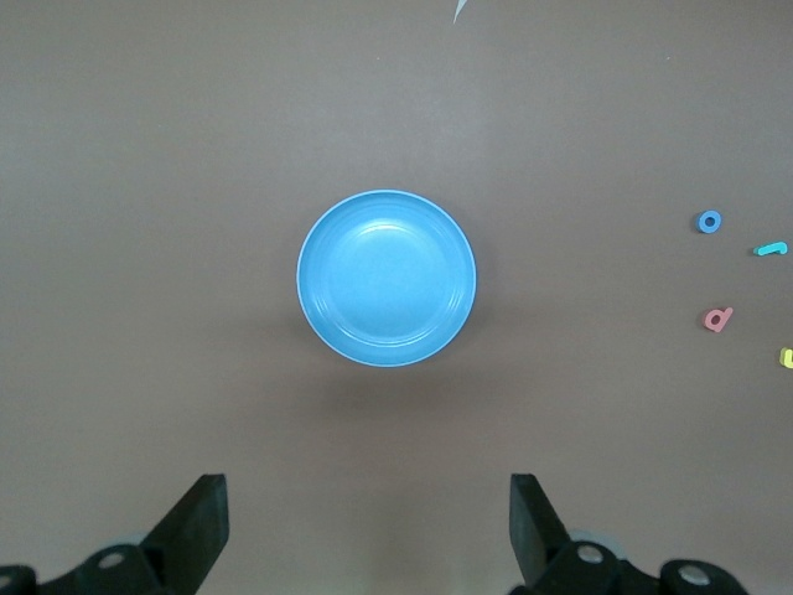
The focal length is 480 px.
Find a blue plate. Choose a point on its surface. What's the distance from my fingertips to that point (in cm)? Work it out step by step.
Where the fingertips would meet: at (370, 484), depth ≈ 16.4 cm
Blue plate: at (387, 269), depth ≈ 54.3 cm
Forward = object depth - fingertip depth = 54.3 - 16.4 = 37.9 cm
Right of the fingertips ≈ -0.4 cm
Down from the fingertips ≈ -10.0 cm
Distance = sqrt(forward^2 + right^2 + down^2) = sqrt(37.9^2 + (-0.4)^2 + (-10.0)^2) = 39.2 cm
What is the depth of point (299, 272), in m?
0.521
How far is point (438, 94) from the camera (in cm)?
51.6
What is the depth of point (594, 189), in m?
0.535
